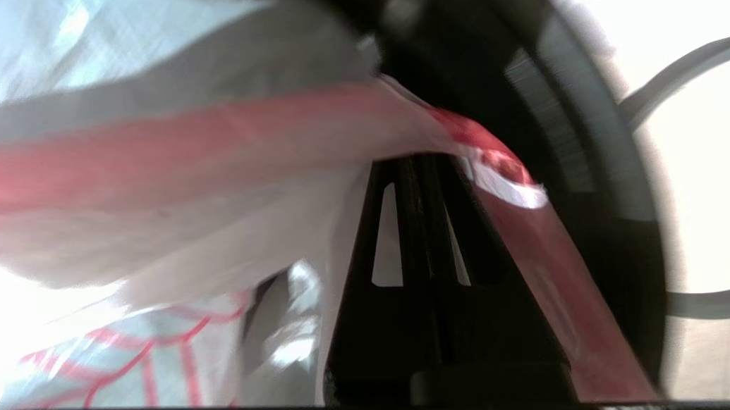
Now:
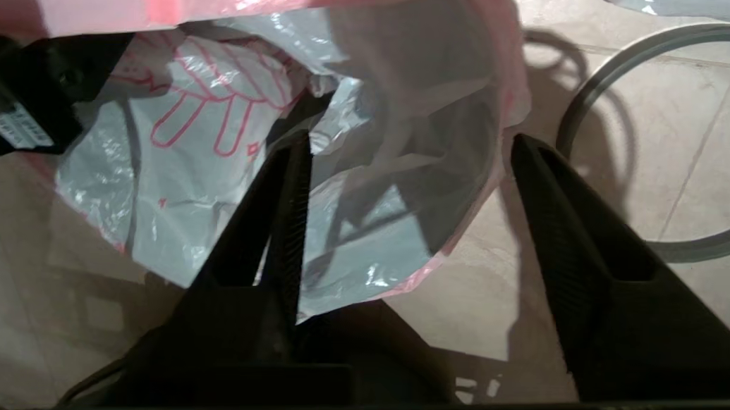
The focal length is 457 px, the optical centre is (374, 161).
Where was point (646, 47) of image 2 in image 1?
[657, 89]
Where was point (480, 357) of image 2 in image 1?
out of view
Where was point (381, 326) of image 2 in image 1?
out of view
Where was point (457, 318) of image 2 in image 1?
out of view
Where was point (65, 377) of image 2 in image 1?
out of view
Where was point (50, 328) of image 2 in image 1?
out of view
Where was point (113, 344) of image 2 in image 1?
out of view
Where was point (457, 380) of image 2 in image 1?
out of view
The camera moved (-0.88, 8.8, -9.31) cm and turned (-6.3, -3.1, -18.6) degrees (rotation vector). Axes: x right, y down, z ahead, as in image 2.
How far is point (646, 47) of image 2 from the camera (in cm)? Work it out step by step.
Match in image 1: (657, 89)
Lens distortion: small
Corrected for the turn = (657, 89) rotated by (6.3, 3.1, 18.6) degrees = (713, 138)
Disparity in y = 138 - 47 = 91 px
Pixels from centre = 138 - 161 = -23 px
Depth = (focal length × move down - pixels from centre × move ahead) / disparity = (457 × 8.8 - (-23) × (-9.31)) / 91 = (4021.6 - 214.13) / 91 = 3807.47 / 91 = 41.8 cm
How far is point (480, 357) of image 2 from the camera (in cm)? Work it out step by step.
Match in image 1: out of view, so can't triangulate
Depth by eye ≈ 64.1 cm
